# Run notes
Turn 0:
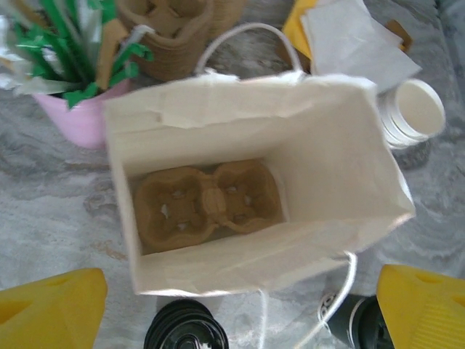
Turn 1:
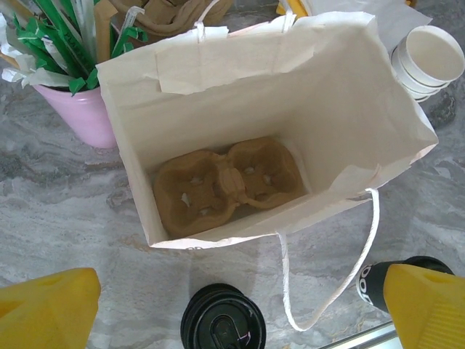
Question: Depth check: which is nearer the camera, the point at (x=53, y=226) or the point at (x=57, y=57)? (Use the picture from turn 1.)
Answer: point at (x=57, y=57)

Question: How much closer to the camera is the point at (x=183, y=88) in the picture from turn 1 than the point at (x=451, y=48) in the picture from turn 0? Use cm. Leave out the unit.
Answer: 53

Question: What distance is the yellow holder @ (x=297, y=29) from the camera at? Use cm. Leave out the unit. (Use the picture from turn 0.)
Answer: 47

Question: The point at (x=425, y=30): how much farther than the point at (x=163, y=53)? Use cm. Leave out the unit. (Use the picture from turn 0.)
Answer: 33

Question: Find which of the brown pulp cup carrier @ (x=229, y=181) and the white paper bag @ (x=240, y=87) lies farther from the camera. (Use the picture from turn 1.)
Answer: brown pulp cup carrier

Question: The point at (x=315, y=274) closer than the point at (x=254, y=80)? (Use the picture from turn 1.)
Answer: nope

